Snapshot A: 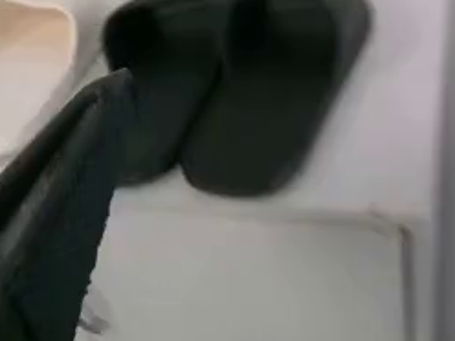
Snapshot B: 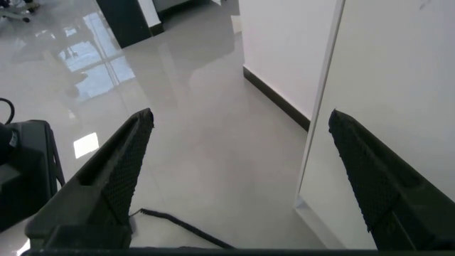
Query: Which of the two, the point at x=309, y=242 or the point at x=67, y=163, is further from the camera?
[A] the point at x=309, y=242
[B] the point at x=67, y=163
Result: [B]
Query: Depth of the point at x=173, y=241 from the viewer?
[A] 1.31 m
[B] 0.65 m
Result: [B]
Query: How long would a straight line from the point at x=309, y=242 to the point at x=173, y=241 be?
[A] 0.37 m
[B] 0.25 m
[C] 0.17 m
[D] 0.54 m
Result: [A]
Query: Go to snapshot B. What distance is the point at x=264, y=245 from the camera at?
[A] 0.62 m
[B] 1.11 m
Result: [A]
